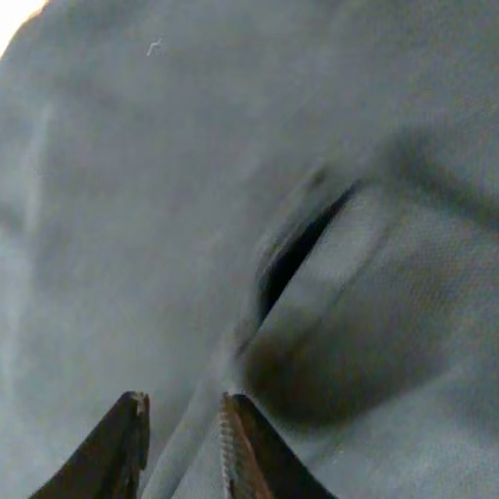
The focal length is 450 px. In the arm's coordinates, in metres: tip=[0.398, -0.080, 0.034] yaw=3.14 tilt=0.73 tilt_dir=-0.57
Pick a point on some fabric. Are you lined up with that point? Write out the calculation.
Fabric: pixel (273, 200)
Where the gripper would land, going straight down: (274, 362)
Gap right in the picture ≈ -0.001 m
Gap up in the picture ≈ 0.047 m
Picture right, in the arm's axes = (cos(yaw), sin(yaw)) = (cos(3.14), sin(3.14)) = (-1.000, 0.002)
Picture up, in the arm's axes = (-sin(yaw), cos(yaw)) = (-0.002, -1.000)
Move = gap right * picture right + gap up * picture up = -0.001 * (-1.000, 0.002) + 0.047 * (-0.002, -1.000) = (0.001, -0.047) m
Goal = tip + move = (0.398, -0.080) + (0.001, -0.047) = (0.399, -0.127) m
Length of the move = sqrt(0.001^2 + (-0.047)^2) = 0.047 m
Lined up (within 0.02 m)? 0.047 >= 0.02, so no
